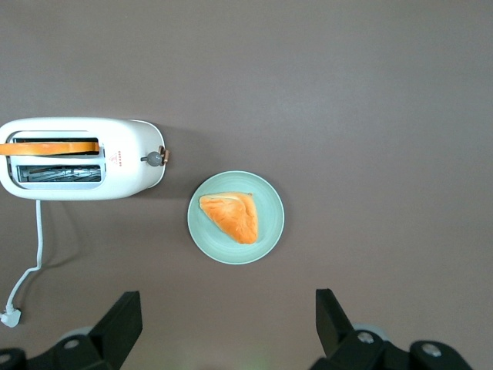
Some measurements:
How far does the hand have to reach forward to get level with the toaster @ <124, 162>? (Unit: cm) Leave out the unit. 30.4
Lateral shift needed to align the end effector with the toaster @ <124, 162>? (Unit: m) left by 0.183
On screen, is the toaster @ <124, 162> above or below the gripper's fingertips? above
